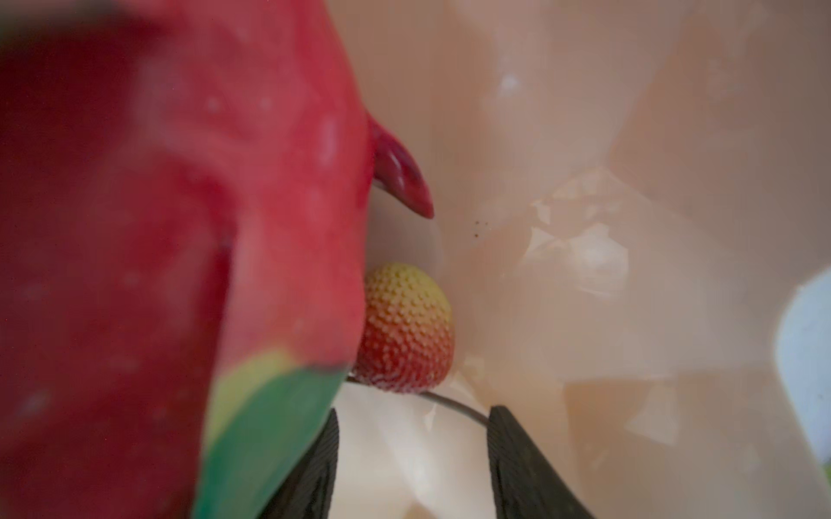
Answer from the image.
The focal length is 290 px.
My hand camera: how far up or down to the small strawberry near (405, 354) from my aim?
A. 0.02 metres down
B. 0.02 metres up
B. 0.02 metres up
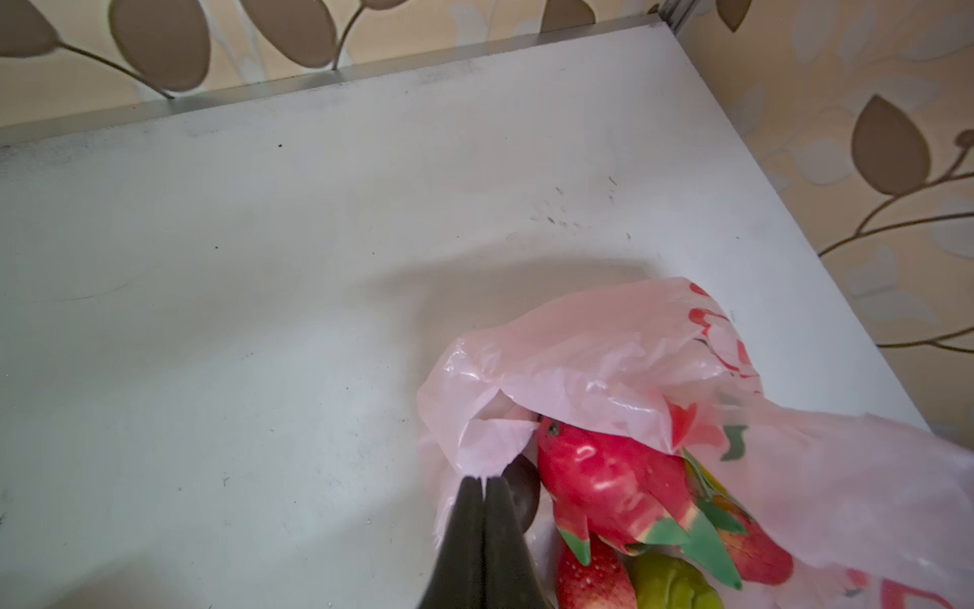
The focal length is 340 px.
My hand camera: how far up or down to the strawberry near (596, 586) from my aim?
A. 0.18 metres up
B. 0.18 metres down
B. 0.18 metres down
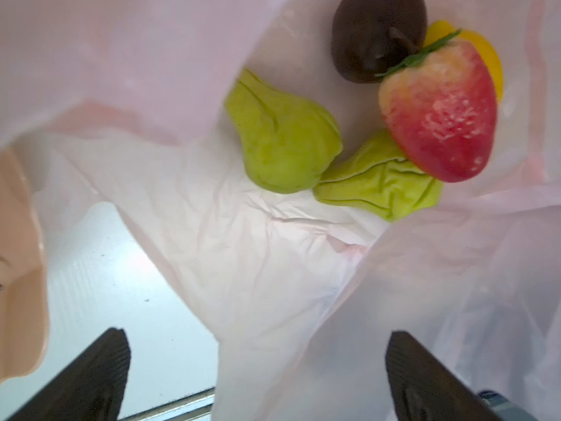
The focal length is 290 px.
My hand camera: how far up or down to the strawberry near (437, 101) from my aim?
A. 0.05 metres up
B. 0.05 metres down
A. 0.05 metres up
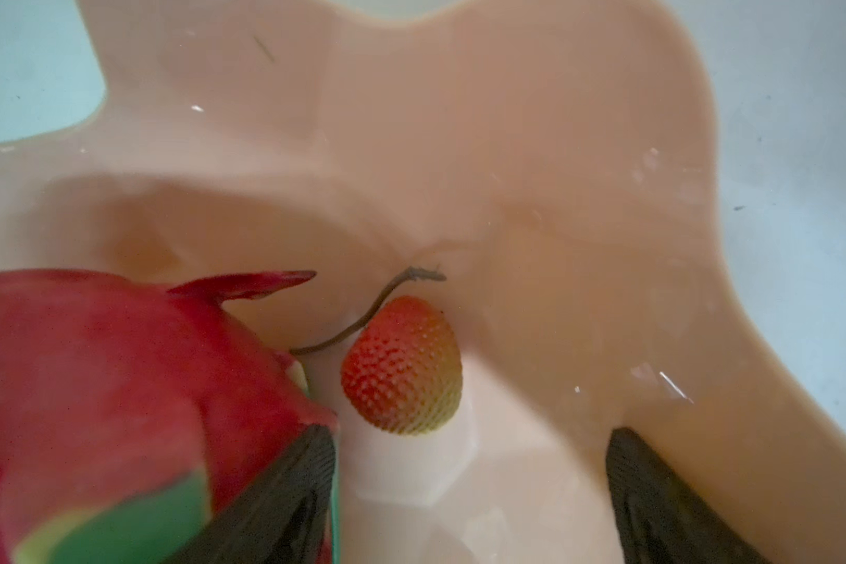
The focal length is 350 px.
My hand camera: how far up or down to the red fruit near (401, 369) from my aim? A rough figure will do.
0.01 metres up
